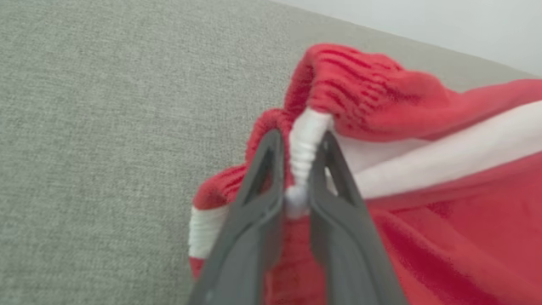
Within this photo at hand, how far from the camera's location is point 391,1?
1.851 feet

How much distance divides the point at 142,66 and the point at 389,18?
1.506ft

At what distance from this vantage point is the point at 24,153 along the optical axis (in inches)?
6.37

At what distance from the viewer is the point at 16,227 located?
5.60 inches

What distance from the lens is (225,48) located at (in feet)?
0.858

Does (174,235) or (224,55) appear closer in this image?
(174,235)

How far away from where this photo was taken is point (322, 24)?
361 millimetres

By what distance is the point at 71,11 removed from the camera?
0.238 m

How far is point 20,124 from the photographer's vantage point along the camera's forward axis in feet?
0.557

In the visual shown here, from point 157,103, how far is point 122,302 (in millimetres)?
98

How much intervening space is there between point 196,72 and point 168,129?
0.052m

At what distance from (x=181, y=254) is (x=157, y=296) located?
0.68 inches

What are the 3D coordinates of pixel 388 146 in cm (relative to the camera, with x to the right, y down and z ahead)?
(3.6, -0.2, 12.5)

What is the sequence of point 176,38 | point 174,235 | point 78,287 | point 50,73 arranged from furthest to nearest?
point 176,38, point 50,73, point 174,235, point 78,287

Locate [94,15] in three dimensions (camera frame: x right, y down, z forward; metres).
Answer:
(-0.103, -0.080, 0.242)

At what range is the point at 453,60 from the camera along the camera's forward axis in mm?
413

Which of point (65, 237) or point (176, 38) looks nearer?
point (65, 237)

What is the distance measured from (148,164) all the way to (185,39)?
10.9 centimetres

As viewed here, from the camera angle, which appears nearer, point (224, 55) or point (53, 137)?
point (53, 137)

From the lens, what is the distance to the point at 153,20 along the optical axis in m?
0.260

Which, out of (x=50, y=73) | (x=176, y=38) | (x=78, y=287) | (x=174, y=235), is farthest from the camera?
(x=176, y=38)

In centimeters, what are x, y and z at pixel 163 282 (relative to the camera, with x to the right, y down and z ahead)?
(-3.7, 4.5, 14.5)

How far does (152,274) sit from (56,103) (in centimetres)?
9.1
